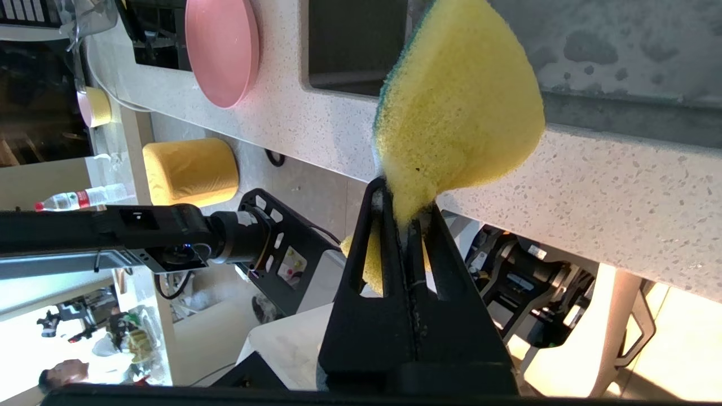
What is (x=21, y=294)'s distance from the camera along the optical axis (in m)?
2.778

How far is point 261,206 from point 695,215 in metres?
0.580

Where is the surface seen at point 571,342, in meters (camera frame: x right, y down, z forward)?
(0.550, 0.362, 0.946)

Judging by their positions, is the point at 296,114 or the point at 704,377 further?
the point at 704,377

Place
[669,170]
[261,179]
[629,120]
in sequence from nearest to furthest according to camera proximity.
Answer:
1. [669,170]
2. [629,120]
3. [261,179]

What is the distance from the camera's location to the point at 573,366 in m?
0.955

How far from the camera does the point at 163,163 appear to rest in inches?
82.16

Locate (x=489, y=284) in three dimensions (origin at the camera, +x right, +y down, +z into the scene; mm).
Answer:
(355, 222, 1010)

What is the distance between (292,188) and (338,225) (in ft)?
1.293

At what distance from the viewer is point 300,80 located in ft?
1.600

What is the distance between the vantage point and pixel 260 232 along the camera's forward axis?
0.609 m

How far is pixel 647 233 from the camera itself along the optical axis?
266 millimetres

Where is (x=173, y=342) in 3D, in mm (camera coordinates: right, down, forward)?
(-738, 540, 1417)

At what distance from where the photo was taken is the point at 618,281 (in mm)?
835

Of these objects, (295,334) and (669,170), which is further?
(295,334)

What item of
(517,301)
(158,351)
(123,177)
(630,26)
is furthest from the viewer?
(158,351)

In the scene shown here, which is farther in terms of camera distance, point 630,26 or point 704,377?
point 704,377

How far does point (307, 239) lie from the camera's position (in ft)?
1.937

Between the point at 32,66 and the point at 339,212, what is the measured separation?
4.045ft

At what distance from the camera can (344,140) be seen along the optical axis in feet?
1.499

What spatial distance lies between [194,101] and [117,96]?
1.612 feet

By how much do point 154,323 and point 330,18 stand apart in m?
1.376

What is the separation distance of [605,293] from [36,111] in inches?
67.07
